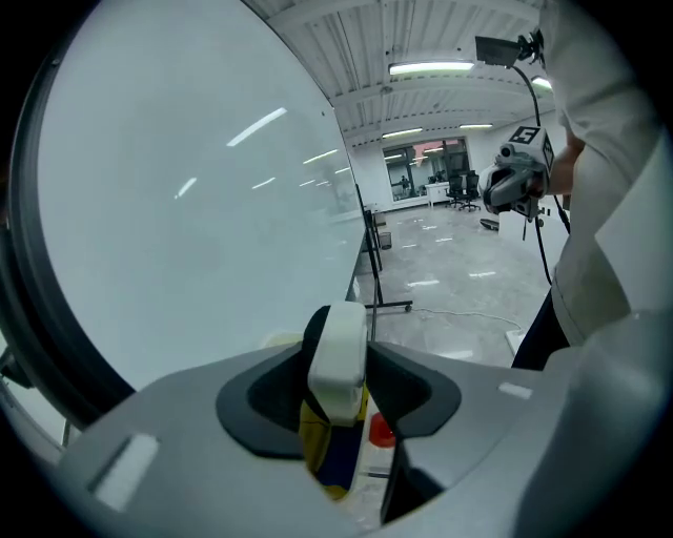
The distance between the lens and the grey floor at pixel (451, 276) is 1.62 m.
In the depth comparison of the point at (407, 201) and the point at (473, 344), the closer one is the point at (473, 344).
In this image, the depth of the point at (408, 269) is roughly 2.03 m.
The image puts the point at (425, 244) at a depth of 2.58 m.
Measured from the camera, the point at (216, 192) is 0.12 m away.
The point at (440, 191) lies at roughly 4.65 m from the camera.
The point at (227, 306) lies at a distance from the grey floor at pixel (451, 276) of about 2.09 m.
